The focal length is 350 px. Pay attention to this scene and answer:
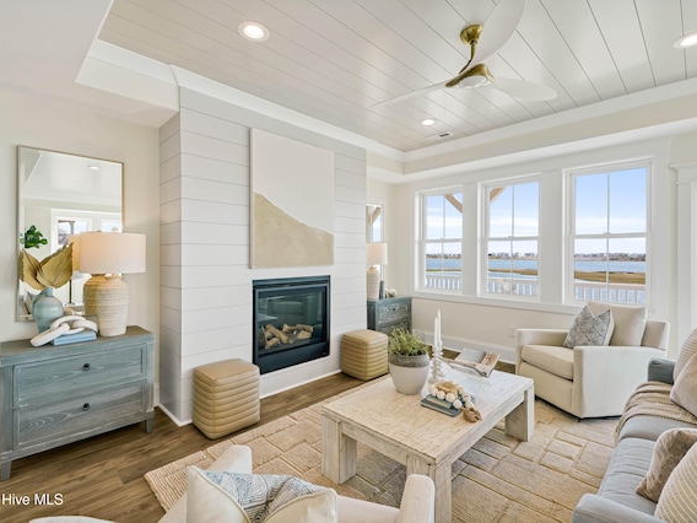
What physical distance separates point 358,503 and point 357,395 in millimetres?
1007

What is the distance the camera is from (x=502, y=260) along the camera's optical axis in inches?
176

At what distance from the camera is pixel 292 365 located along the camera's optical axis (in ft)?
11.2

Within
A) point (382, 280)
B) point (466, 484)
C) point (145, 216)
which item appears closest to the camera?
point (466, 484)

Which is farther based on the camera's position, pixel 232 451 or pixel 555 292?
pixel 555 292

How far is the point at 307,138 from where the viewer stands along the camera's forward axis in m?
3.50

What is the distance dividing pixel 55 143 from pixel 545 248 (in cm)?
474

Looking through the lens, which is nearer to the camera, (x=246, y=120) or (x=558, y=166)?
(x=246, y=120)

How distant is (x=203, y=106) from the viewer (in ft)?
9.05

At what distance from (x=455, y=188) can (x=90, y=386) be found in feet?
14.8

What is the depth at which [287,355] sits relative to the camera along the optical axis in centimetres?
336

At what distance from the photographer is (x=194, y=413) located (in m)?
2.64

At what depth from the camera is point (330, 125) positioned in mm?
3677

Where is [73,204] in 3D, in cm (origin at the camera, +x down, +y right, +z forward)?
(-43, -206, 257)

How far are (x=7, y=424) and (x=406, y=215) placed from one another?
15.4ft

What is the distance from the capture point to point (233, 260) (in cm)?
296

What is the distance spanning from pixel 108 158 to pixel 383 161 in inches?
118

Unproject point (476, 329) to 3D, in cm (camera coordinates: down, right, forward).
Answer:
(89, 167, 452)

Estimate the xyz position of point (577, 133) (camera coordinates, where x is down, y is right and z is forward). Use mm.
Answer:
(-1247, 2224, 3381)

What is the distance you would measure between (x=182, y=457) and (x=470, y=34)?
127 inches

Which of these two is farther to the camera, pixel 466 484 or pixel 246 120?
pixel 246 120

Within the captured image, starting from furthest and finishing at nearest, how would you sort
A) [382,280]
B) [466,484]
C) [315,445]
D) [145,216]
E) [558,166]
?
[382,280] → [558,166] → [145,216] → [315,445] → [466,484]

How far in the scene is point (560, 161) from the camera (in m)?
3.88
